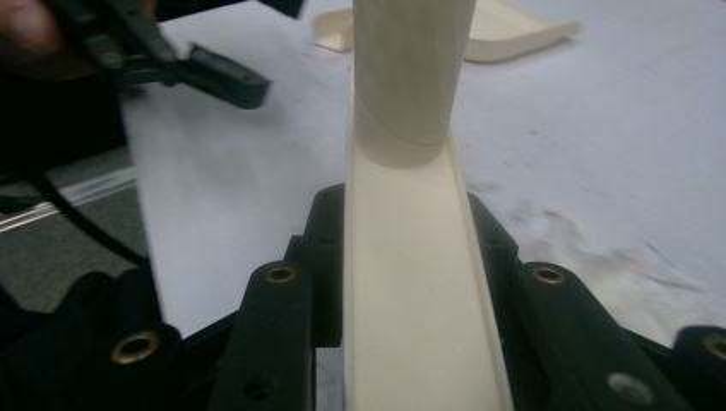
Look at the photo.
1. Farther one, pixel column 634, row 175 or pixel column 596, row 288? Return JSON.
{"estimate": "pixel column 634, row 175"}
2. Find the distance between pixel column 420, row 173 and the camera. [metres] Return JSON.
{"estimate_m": 0.093}
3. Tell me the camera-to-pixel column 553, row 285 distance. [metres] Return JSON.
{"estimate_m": 0.069}
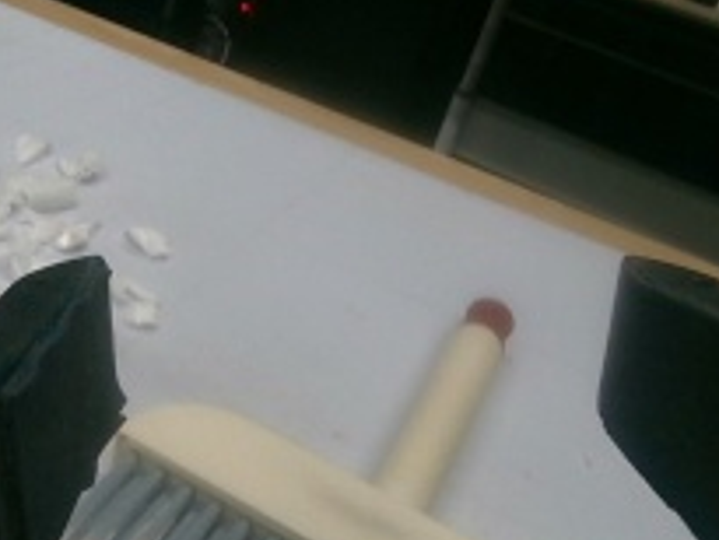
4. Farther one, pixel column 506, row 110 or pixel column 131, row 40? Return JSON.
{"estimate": "pixel column 506, row 110"}
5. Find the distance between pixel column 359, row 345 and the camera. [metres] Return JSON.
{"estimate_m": 0.327}
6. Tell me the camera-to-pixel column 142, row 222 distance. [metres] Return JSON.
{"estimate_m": 0.356}
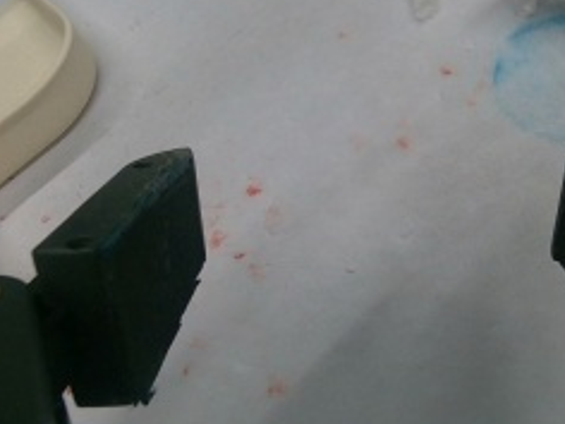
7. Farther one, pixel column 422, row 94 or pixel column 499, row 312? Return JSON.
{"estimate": "pixel column 422, row 94"}
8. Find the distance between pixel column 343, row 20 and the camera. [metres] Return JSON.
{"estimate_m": 0.182}
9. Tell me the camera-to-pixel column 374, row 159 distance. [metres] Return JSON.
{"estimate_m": 0.148}
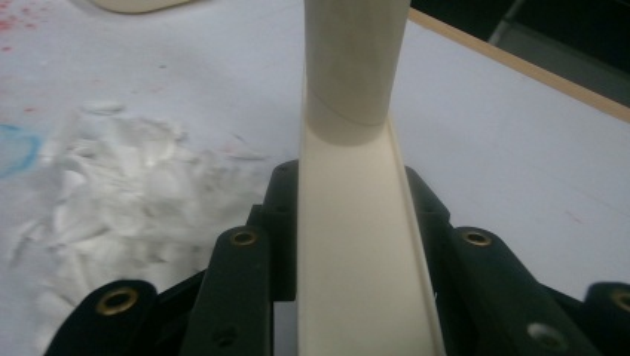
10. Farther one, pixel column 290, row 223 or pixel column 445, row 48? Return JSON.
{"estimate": "pixel column 445, row 48"}
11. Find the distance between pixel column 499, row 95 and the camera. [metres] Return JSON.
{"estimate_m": 0.305}
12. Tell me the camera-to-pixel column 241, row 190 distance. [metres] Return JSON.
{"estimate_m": 0.177}
